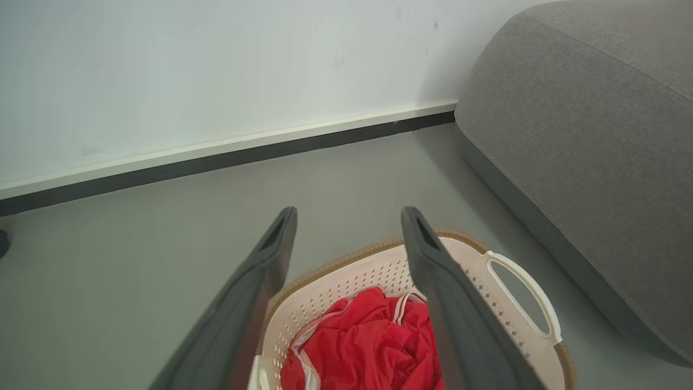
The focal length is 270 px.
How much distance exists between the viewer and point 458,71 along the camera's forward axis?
607 millimetres

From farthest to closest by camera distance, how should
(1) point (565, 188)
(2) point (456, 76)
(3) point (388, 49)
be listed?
(2) point (456, 76) → (3) point (388, 49) → (1) point (565, 188)

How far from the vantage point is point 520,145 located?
0.422 m

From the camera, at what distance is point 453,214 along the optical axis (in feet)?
1.771

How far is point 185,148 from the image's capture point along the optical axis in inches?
19.57

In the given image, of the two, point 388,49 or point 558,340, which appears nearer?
point 558,340

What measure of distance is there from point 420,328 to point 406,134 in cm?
49.0

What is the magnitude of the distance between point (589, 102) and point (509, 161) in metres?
0.139

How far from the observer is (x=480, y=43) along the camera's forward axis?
571mm

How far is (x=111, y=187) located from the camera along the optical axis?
49.1cm

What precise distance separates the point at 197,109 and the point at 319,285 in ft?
1.270

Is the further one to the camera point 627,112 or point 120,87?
point 120,87

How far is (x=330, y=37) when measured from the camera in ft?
1.486

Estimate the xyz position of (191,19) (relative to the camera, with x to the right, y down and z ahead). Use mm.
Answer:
(-227, -272, 362)

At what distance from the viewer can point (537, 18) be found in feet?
1.253

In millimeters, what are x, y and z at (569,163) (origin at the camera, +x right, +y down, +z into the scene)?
(315, -62, 361)

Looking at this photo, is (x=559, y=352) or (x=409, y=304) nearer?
(x=559, y=352)

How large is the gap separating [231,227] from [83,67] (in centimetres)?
32.1

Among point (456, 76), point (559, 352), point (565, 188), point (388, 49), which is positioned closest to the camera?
point (559, 352)

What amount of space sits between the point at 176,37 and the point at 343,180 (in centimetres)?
37.2

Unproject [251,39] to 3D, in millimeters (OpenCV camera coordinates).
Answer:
(-156, -270, 410)

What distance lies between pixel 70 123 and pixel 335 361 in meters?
0.547

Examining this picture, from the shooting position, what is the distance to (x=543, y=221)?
427 millimetres
